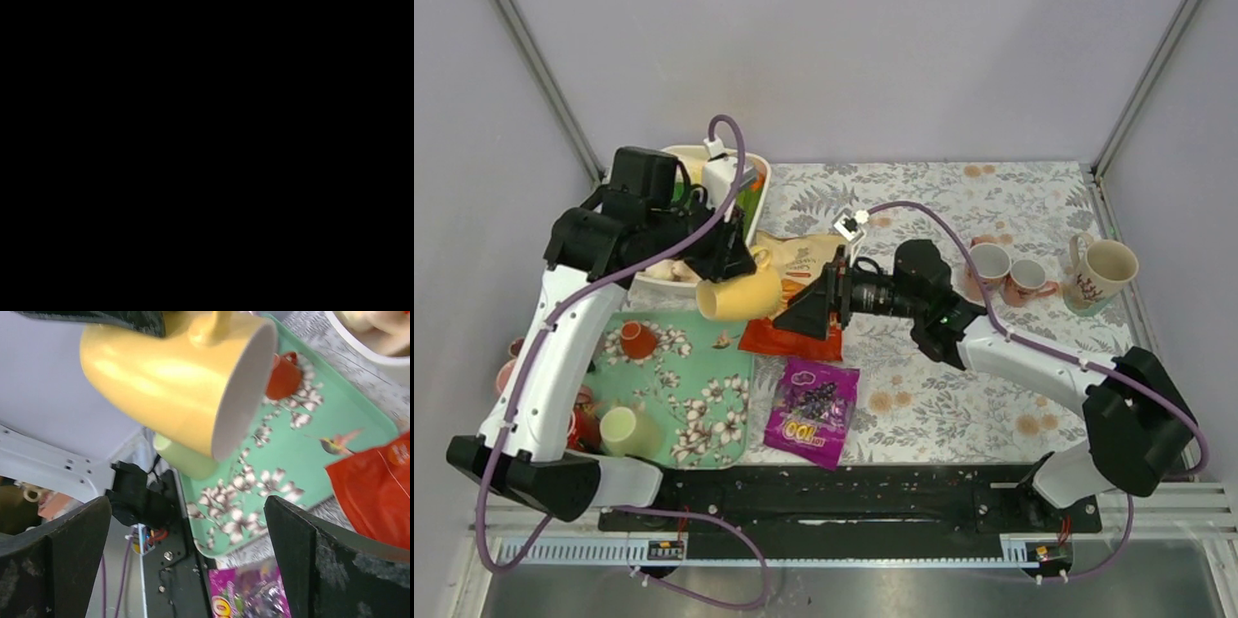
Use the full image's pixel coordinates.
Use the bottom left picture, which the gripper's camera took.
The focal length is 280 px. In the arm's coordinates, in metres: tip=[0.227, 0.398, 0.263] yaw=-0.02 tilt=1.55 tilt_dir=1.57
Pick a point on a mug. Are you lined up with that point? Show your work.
Mug: at (171, 382)
Where the gripper would land if it went straight down: (335, 590)
Gap right in the picture ~ 0.027 m (measured in the arm's xy plane; from this camera angle, the point appears left of the landing spot)
Gap up in the picture ~ 0.035 m
Picture right, in the arm's axes = (cos(yaw), sin(yaw)) = (cos(-0.02), sin(-0.02)) = (1.000, -0.020)
Picture up, in the arm's axes = (-sin(yaw), cos(yaw)) = (0.020, 1.000)
Move = gap right * picture right + gap up * picture up = 0.027 * (1.000, -0.020) + 0.035 * (0.020, 1.000) = (0.028, 0.034) m
Target = tip + move = (0.227, 0.398) + (0.028, 0.034) = (0.255, 0.432) m
Length of the move = sqrt(0.028**2 + 0.034**2) = 0.044 m
Lined up (within 0.02 m)? 0.044 >= 0.02, so no
